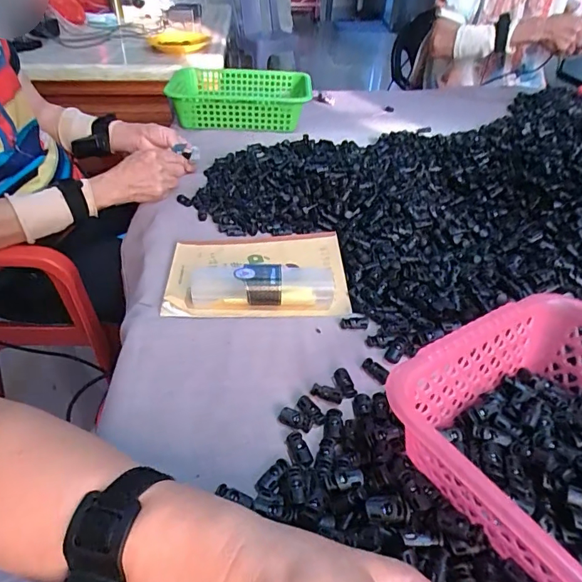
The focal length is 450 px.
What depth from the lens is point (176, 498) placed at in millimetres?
251

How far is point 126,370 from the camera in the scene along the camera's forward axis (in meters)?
0.41

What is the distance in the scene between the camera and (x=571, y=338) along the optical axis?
396mm

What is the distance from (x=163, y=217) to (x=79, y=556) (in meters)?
0.50

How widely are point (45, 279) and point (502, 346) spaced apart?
0.64 metres

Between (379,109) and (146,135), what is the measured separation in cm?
58.5

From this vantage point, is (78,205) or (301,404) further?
(78,205)

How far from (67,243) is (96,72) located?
1.16m

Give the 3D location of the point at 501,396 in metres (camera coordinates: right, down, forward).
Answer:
(0.173, 0.087, 0.382)

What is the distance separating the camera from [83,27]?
2.06 m

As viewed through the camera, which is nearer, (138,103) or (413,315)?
(413,315)

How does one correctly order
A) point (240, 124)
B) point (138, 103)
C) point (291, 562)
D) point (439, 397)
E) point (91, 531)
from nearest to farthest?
point (291, 562) → point (91, 531) → point (439, 397) → point (240, 124) → point (138, 103)

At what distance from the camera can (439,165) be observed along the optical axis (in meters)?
0.79

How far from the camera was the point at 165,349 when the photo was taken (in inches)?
17.08

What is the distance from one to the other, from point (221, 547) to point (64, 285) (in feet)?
1.71

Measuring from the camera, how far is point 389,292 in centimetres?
51.5

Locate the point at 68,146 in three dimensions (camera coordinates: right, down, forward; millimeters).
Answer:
(-425, -276, 823)

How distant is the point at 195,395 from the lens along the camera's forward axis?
0.39m

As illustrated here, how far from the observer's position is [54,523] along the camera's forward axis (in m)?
0.24

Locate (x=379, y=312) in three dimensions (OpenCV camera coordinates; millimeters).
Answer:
(94, 23, 485)

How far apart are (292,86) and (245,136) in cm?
24.0

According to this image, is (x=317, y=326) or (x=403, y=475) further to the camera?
(x=317, y=326)

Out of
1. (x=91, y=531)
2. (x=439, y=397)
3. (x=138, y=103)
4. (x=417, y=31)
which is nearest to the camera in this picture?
(x=91, y=531)
